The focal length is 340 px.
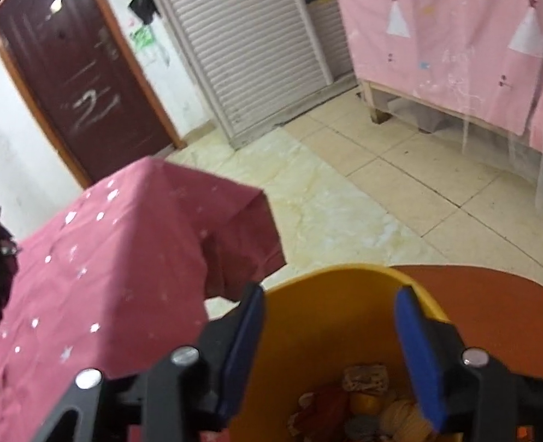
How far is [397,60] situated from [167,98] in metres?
1.79

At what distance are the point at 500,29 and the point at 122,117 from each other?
8.115ft

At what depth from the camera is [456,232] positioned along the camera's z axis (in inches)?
38.98

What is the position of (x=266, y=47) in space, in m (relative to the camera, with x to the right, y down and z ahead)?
(-0.063, -1.030, 1.825)

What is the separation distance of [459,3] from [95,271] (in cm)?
118.6

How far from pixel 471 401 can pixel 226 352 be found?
0.206ft

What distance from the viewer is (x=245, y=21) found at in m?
1.70

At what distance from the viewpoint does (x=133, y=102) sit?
7.618 feet

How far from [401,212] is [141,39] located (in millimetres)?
2135

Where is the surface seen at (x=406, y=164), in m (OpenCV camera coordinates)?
(0.569, -0.241, 1.338)

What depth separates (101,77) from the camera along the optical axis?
2139mm

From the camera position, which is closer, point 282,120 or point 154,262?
point 154,262

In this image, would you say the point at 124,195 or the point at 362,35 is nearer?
the point at 124,195

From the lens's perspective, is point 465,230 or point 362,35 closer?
point 465,230

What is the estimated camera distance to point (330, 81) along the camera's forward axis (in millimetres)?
2061

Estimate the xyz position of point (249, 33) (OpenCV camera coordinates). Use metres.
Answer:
(-0.167, -1.084, 1.752)

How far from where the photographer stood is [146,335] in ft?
0.64

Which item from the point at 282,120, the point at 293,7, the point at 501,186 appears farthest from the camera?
the point at 282,120

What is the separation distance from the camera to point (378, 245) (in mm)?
1108

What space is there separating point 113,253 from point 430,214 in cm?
110.4

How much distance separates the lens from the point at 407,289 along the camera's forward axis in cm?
10.5

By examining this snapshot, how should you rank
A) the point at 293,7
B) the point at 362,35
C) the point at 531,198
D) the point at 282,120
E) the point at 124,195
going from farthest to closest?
1. the point at 282,120
2. the point at 293,7
3. the point at 362,35
4. the point at 531,198
5. the point at 124,195

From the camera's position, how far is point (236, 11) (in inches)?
65.30
